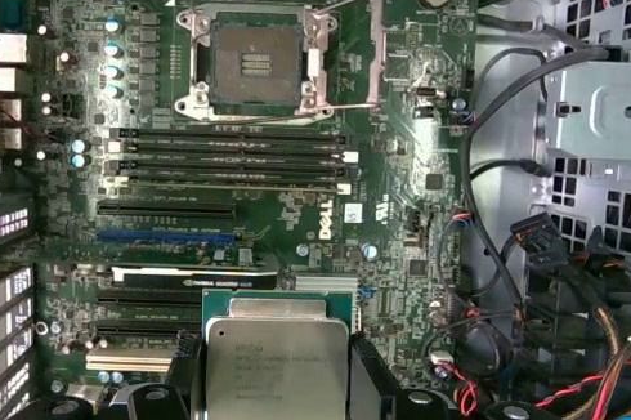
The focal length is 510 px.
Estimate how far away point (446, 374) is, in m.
0.347
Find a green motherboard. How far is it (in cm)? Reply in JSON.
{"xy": [247, 112], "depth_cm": 33.3}
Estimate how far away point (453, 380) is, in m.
0.345
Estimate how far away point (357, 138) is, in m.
0.337
